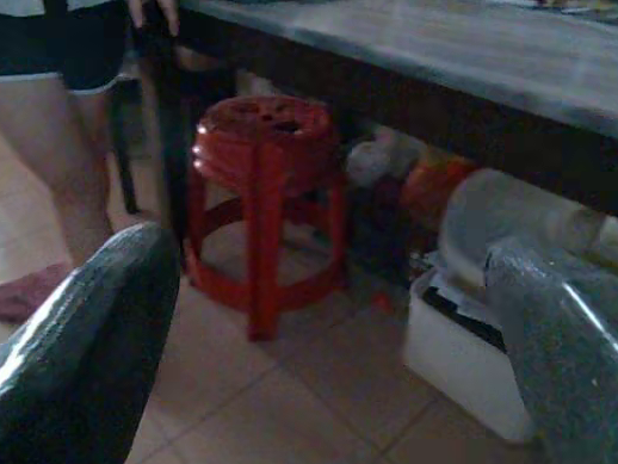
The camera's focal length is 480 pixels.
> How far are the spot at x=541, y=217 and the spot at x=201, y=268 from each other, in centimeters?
70.7
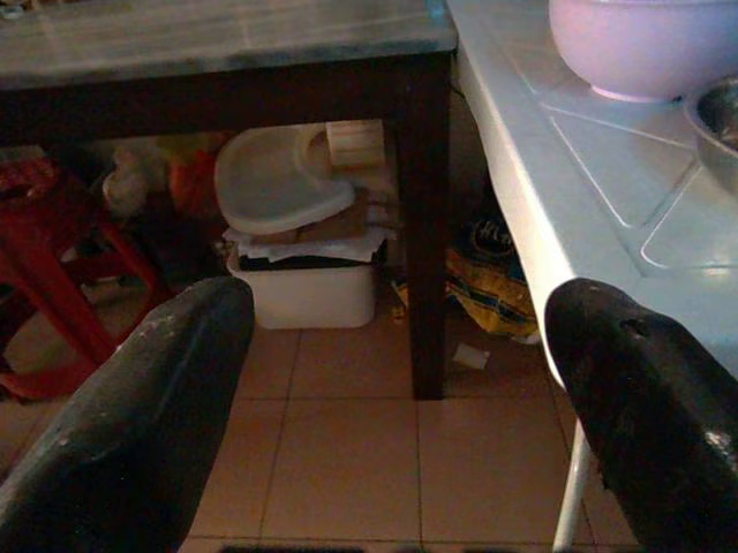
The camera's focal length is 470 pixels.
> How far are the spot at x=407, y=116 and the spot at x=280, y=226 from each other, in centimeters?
47.6
